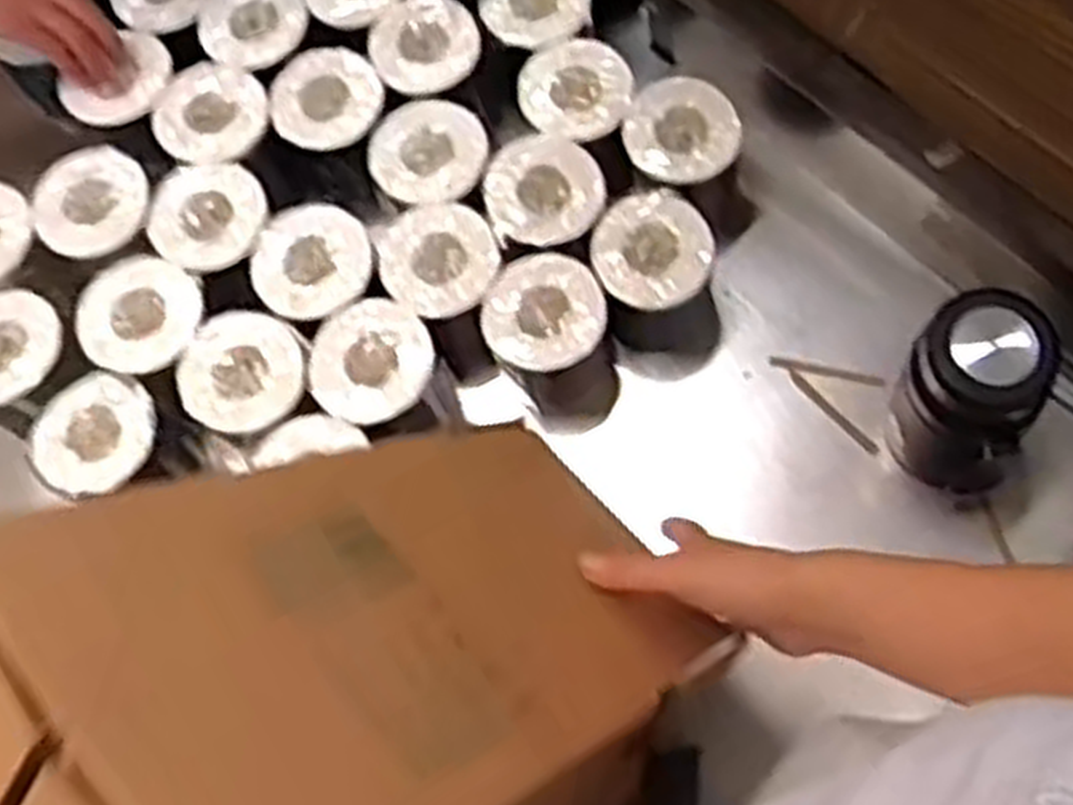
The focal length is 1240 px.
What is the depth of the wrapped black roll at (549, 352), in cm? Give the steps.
Endpoints: (552, 252), (552, 430)
True size ≈ 14.7 cm
Apparent size = 430 - 252 = 178 px
Depth = focal length · true size / apparent size = 1240 · 14.7 / 178 = 102.4 cm
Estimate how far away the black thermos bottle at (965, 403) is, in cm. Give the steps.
Endpoints: (1024, 295), (917, 480)
True size ≈ 16.0 cm
Apparent size = √((1024 - 917)² + (480 - 295)²) = 214 px
Depth = focal length · true size / apparent size = 1240 · 16.0 / 214 = 92.7 cm
